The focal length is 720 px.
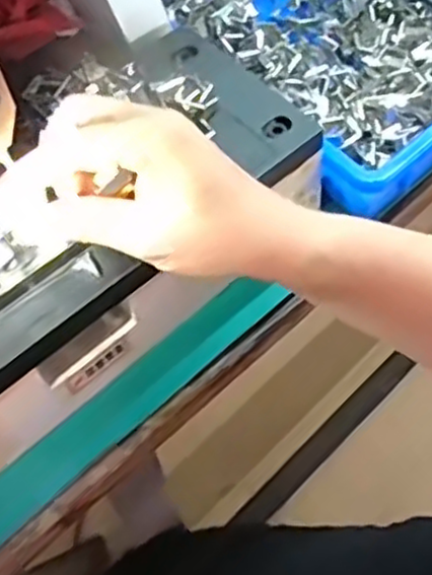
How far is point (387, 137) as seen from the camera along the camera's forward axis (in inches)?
19.50

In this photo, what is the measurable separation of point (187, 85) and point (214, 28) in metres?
0.156

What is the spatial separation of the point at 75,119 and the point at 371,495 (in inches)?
22.57

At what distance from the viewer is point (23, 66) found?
0.487m

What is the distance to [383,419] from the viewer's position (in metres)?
0.763

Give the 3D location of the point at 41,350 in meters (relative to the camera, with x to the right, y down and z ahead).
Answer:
(-0.085, 0.028, 0.381)

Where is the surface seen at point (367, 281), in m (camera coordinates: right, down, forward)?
(0.071, -0.003, 0.337)

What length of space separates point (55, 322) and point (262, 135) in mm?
155

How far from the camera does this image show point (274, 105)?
0.432 metres

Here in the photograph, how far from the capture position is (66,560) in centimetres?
102.8

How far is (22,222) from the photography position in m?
0.334

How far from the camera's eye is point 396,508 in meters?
0.768

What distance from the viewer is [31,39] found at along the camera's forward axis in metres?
0.474

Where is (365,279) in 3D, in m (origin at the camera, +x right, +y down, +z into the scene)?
(0.070, -0.004, 0.337)

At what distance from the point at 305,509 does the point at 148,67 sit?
51.3cm

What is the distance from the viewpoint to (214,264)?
1.058ft

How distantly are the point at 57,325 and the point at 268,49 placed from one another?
0.291 m

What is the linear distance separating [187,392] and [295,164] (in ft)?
0.488
